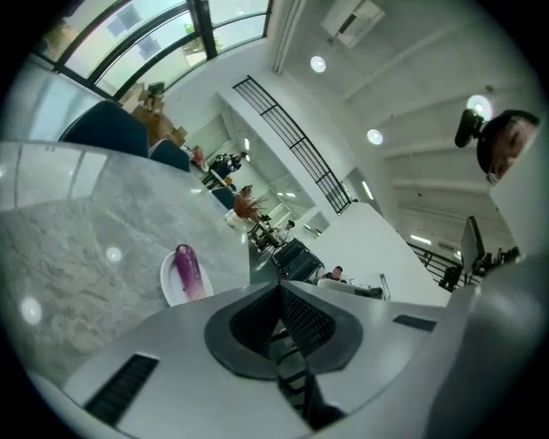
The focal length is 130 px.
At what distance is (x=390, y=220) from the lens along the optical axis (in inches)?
217.75

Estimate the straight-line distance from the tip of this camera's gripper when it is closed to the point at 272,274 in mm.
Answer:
3269

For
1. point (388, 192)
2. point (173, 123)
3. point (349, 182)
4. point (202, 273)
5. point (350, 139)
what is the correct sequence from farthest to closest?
point (349, 182), point (388, 192), point (350, 139), point (173, 123), point (202, 273)

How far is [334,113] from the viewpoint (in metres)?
3.911

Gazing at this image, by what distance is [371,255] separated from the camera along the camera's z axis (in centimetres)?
266.7

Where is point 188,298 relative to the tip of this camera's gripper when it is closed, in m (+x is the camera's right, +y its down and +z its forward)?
(-0.197, 0.120, 0.110)

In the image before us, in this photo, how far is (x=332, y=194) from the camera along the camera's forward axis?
484.9 cm

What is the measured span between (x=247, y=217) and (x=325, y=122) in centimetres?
531.3

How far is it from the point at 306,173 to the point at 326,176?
2.917 feet

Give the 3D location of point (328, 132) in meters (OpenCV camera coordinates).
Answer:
(1.964, -3.280, 4.221)

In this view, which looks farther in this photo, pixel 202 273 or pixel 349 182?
pixel 349 182

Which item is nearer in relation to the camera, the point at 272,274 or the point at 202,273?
the point at 202,273

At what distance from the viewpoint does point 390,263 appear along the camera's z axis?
2.168 meters

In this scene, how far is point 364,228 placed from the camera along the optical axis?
11.204 ft

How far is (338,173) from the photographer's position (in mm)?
4741

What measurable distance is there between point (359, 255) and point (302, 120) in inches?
187.15

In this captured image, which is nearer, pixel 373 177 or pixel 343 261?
pixel 343 261

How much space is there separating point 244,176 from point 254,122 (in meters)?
4.416

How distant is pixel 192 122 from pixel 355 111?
6.168 meters

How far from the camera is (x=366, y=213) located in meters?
3.773

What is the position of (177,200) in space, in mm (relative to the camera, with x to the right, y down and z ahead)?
(-415, -77, 468)

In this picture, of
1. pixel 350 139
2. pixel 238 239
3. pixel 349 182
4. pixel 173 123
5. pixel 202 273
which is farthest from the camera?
pixel 349 182

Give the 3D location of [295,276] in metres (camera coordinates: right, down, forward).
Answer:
(0.466, 1.433, 3.005)

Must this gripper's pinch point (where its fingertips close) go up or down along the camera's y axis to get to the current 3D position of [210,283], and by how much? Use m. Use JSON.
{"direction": "down", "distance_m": 0.124}

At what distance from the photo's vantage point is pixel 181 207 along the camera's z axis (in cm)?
45.4

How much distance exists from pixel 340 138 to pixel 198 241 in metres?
5.826

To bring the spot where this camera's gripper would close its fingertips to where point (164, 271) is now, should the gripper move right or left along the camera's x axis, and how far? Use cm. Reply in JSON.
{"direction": "left", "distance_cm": 25.0}
